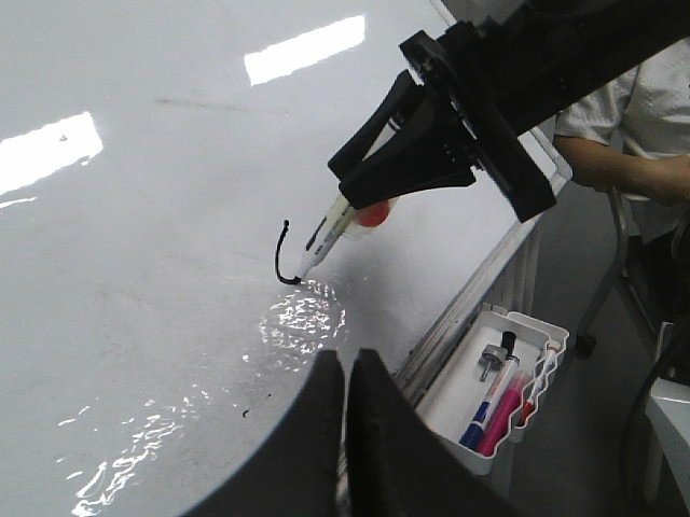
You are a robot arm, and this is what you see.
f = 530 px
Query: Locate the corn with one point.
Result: I can't find the corn in this picture.
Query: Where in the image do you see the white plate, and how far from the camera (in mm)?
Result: No white plate in view, so I can't say.
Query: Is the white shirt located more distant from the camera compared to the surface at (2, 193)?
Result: yes
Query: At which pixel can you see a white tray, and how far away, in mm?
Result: (544, 329), 667 mm
